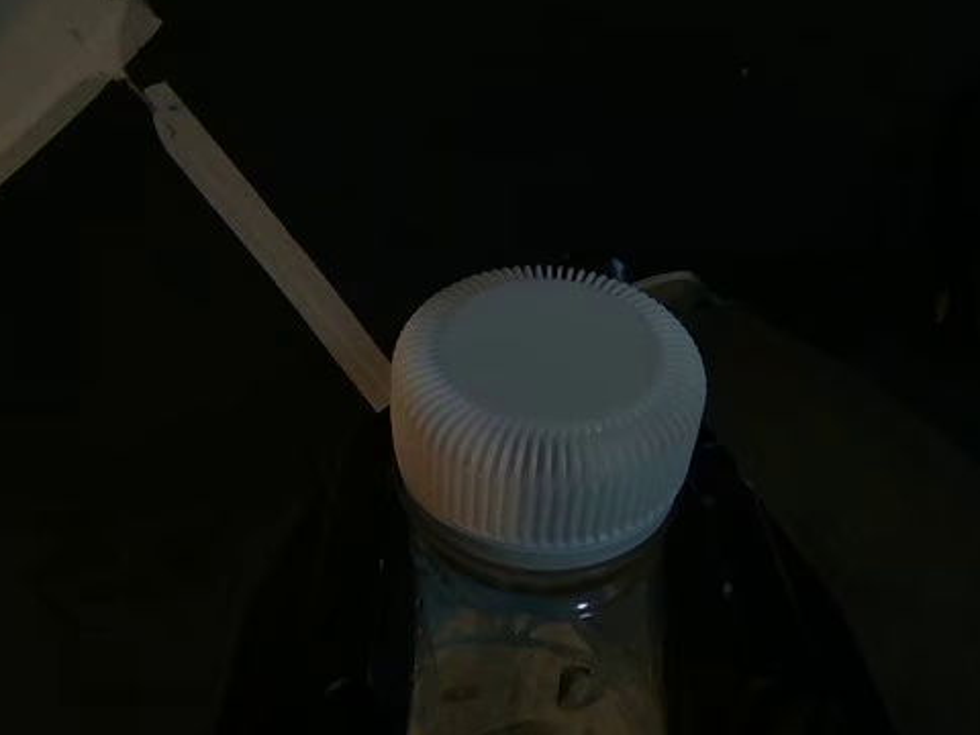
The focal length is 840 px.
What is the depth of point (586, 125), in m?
0.572
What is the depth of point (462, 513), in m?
0.069
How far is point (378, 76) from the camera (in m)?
0.575
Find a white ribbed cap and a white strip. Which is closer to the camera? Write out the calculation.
White ribbed cap: at (546, 399), depth ≈ 6.9 cm
White strip: at (182, 133), depth ≈ 58.8 cm
Comparison: 6.9 < 58.8
Closer to the camera: white ribbed cap
